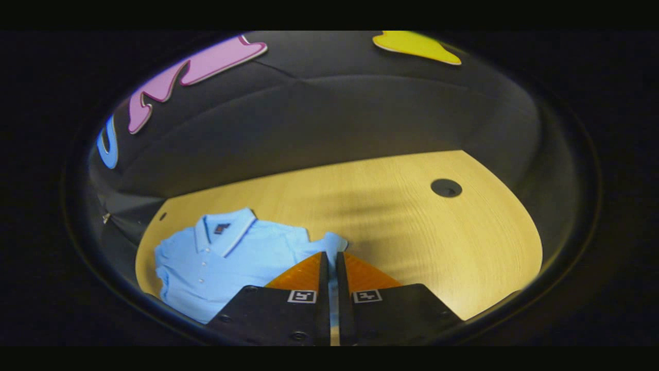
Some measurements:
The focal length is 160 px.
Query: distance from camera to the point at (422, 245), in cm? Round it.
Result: Approximately 17 centimetres
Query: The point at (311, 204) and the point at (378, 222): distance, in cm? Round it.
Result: Approximately 12 centimetres
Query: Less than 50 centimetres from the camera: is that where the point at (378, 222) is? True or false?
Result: True
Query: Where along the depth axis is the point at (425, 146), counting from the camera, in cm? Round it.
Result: Approximately 32 centimetres
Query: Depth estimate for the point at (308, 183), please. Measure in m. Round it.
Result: Approximately 0.31 metres
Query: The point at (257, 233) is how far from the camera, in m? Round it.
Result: Approximately 0.23 metres
